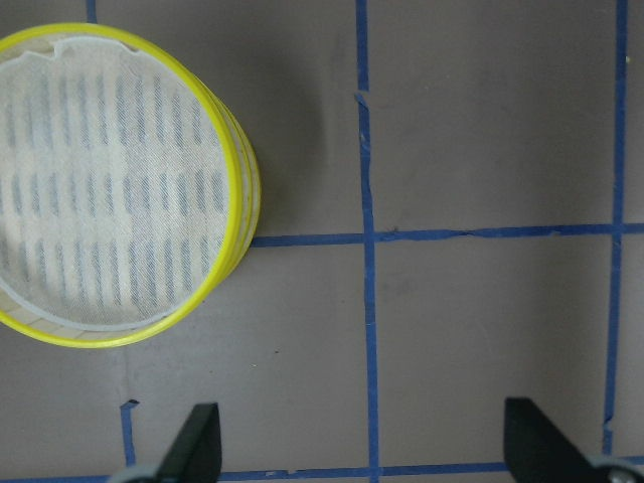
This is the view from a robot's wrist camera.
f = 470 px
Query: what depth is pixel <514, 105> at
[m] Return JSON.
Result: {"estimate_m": 0.428}
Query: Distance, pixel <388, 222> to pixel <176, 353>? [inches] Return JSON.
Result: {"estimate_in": 9.5}
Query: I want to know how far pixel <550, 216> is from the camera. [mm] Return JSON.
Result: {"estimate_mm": 441}
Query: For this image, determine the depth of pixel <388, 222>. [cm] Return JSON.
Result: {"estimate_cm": 44.1}
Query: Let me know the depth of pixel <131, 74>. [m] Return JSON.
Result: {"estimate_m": 0.339}
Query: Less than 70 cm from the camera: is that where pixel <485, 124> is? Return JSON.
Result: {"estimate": true}
